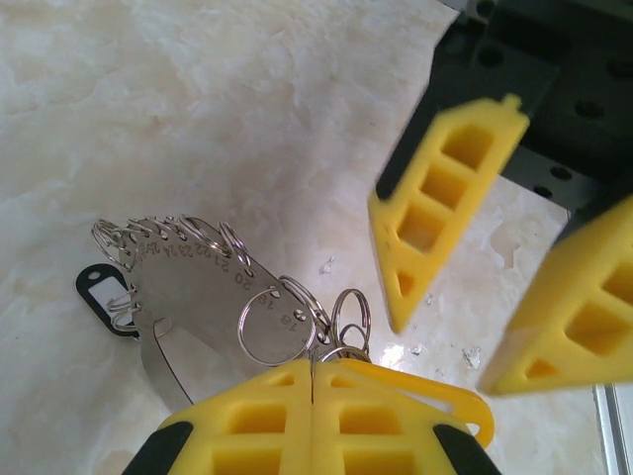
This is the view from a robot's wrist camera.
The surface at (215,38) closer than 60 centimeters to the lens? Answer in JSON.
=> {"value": true}
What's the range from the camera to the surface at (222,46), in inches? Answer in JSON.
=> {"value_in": 12.9}
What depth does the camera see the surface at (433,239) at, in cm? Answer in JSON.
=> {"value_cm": 10.0}
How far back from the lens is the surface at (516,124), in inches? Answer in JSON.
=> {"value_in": 3.6}
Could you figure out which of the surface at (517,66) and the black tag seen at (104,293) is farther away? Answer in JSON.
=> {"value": "black tag seen at (104,293)"}
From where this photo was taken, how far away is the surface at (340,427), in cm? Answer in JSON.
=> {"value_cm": 7.1}
